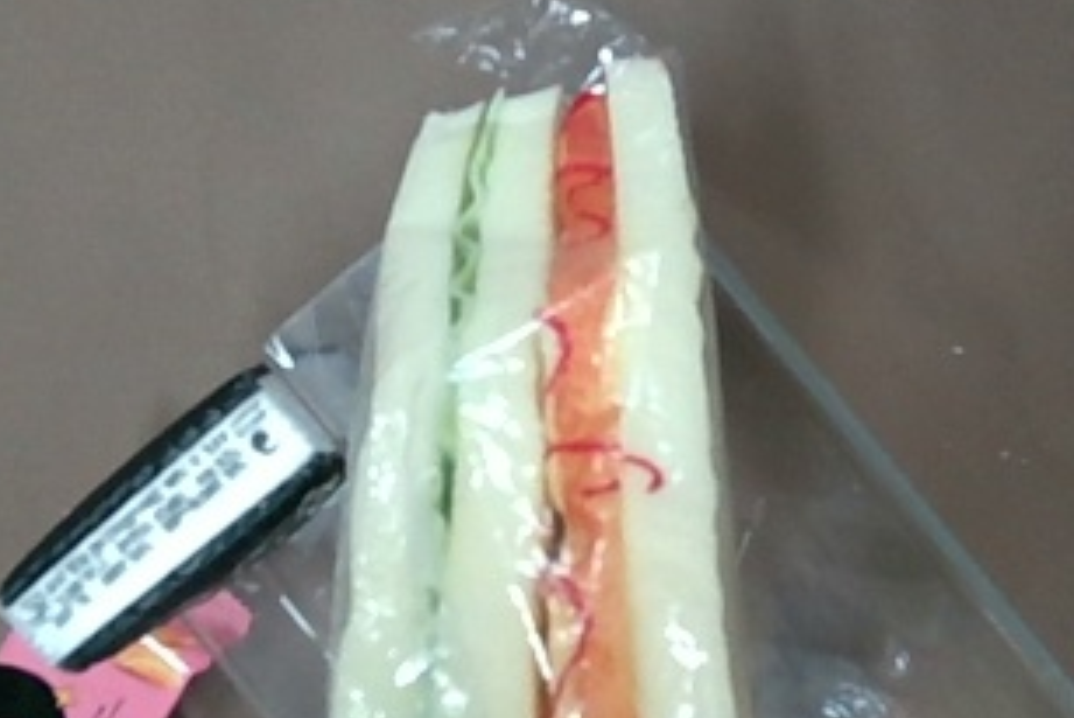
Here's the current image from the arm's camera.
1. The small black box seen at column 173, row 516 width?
3.0 cm
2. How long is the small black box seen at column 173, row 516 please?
7.7 cm
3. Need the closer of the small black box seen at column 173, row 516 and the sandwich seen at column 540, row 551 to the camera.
the sandwich
